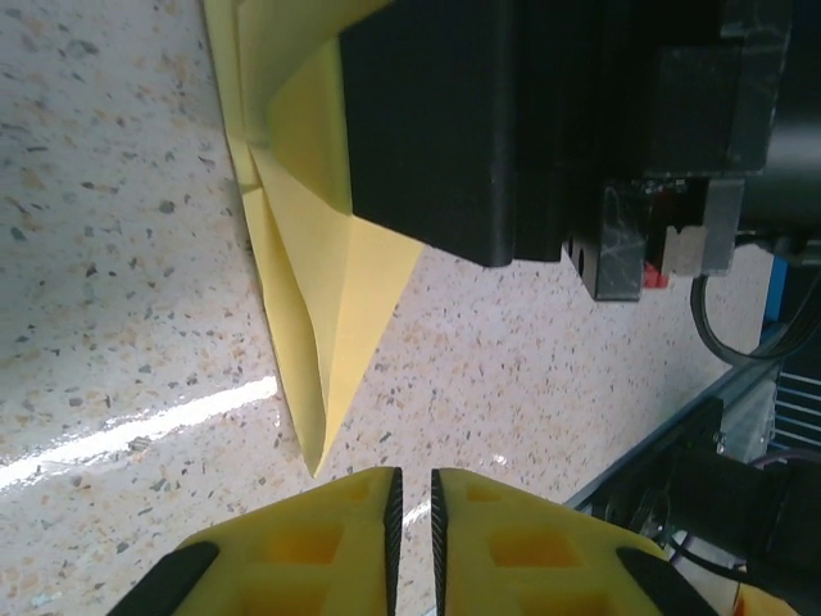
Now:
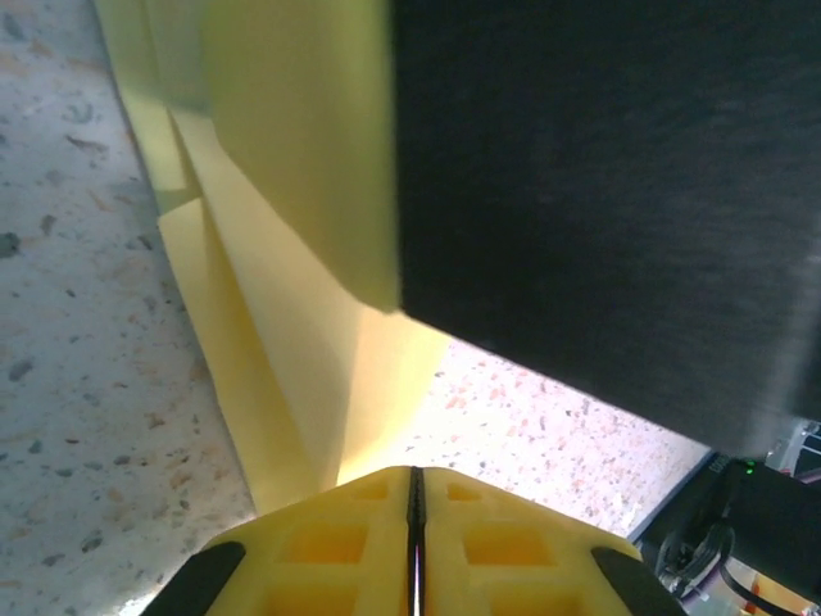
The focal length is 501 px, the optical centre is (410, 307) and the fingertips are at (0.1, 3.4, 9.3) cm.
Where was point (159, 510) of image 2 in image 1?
[227, 368]
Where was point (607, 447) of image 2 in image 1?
[542, 403]
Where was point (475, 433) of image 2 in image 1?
[426, 364]
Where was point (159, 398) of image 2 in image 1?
[230, 300]
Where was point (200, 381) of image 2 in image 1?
[253, 293]
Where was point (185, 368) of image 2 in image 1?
[245, 284]
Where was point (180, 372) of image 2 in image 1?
[242, 286]
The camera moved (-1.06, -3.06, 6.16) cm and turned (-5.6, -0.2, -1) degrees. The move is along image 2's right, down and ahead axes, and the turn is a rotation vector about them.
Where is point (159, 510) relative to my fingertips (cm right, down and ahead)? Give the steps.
Match in image 1: (227, 368)
Lens distortion: small
With the camera's turn undone = (227, 368) rotated by (5.6, 0.2, 1) degrees = (230, 316)
Shift in y = 316 - 510 = -194 px
Pixels from centre = 316 - 307 = 9 px
Depth = (focal length · move down - pixels from centre · move ahead) / shift = (501 · (-3.06) - 9 · 6.16) / (-194) = (-1533.06 - 55.44) / (-194) = -1588.5 / (-194) = 8.2 cm
Right of the camera = (x - centre x) · depth / focal length = (159 - 410) · 8.2 / 501 = -4.1 cm
Down from the camera = (y - centre y) · depth / focal length = (510 - 307) · 8.2 / 501 = 3.3 cm
From the fingertips = (right, down, depth) - fingertips = (-4.1, 3.3, 8.2) - (0.1, 3.4, 9.3) = (-4.2, -0.1, -1.1) cm
Between the fingers? maybe
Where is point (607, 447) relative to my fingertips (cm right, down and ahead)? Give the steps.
Match in image 1: (542, 403)
Lens distortion: small
With the camera's turn undone = (542, 403) rotated by (5.6, 0.2, 1) degrees = (541, 355)
Shift in y = 355 - 447 = -92 px
Pixels from centre = 355 - 307 = 48 px
Depth = (focal length · move down - pixels from centre · move ahead) / shift = (501 · (-3.06) - 48 · 6.16) / (-92) = (-1533.06 - 295.68) / (-92) = -1828.74 / (-92) = 19.9 cm
Right of the camera = (x - centre x) · depth / focal length = (607 - 410) · 19.9 / 501 = 7.8 cm
Down from the camera = (y - centre y) · depth / focal length = (447 - 307) · 19.9 / 501 = 5.6 cm
From the fingertips = (right, down, depth) - fingertips = (7.8, 5.6, 19.9) - (0.1, 3.4, 9.3) = (7.7, 2.2, 10.6) cm
Between the fingers? no
